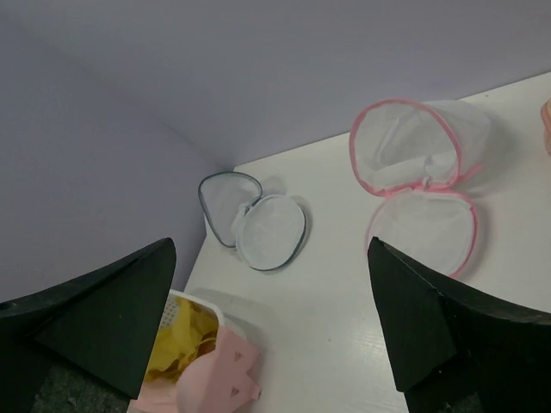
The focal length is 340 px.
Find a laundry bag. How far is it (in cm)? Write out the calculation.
Position in the image: (264, 228)
Endpoints: (226, 245), (266, 196)
Span in the image = √((266 − 226)² + (245 − 196)²) = 63 px
Physical span ≈ 13.6 cm
Depth = focal length × physical span / span in the image = 340 × 13.6 / 63 = 73.4 cm
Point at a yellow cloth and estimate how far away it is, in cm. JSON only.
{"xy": [194, 327], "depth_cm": 63.4}
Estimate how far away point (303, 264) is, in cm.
62.1
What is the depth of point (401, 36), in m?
0.483
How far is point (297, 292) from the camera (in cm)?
59.8
